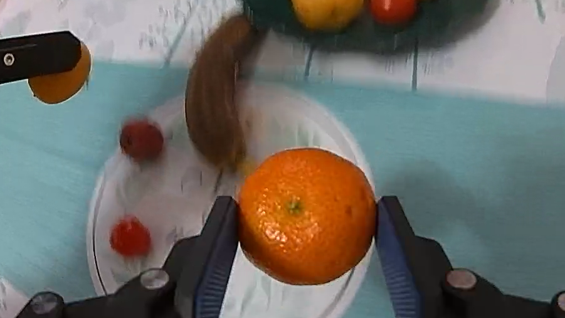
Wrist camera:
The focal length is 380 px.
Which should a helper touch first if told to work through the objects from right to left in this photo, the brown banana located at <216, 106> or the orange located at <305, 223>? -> the orange
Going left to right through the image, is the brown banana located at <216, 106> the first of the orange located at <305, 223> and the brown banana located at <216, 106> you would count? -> yes
